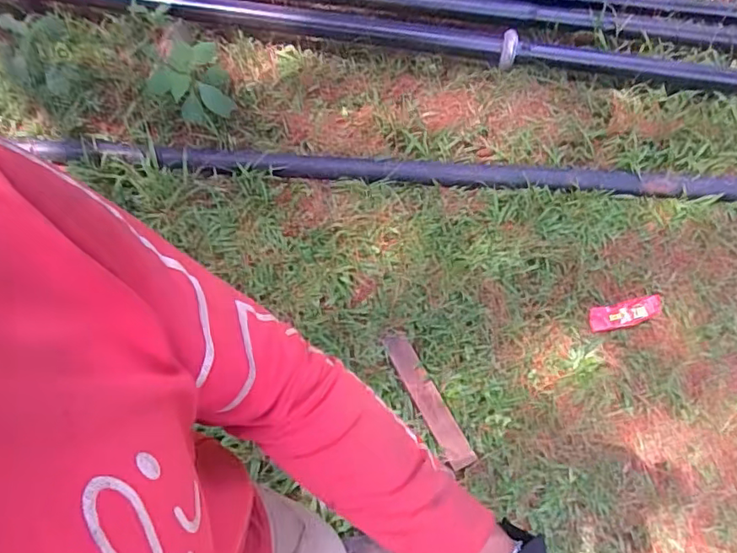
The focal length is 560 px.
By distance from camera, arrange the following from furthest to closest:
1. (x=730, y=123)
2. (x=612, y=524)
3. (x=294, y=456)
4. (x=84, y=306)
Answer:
(x=730, y=123), (x=612, y=524), (x=294, y=456), (x=84, y=306)

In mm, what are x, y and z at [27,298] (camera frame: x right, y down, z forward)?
(-129, 8, 209)

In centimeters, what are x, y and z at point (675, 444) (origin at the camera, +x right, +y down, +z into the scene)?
(81.2, 44.5, 146.7)

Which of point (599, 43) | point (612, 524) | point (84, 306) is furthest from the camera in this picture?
point (599, 43)

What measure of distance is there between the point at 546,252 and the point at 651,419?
1.826 feet

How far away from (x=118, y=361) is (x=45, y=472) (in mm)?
55

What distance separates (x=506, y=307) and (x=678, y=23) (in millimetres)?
1404

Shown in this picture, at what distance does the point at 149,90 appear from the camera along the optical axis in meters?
2.148

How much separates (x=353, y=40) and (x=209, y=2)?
804 millimetres

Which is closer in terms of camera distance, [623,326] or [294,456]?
[294,456]

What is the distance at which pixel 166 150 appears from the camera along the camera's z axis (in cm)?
196.9

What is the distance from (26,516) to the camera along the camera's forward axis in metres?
0.183

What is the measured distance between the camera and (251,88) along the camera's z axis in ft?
7.326

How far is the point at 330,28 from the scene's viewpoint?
7.602 ft

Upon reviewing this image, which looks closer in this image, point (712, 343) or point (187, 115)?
point (712, 343)

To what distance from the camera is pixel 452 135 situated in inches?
77.58

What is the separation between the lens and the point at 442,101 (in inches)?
81.30

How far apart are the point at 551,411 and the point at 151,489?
1416 millimetres

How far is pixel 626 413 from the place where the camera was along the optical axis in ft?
4.907

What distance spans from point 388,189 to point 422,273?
1.093 ft

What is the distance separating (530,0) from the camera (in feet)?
7.631

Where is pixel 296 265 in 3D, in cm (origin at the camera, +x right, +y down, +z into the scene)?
(-22.5, -3.6, 173.4)

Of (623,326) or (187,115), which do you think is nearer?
(623,326)
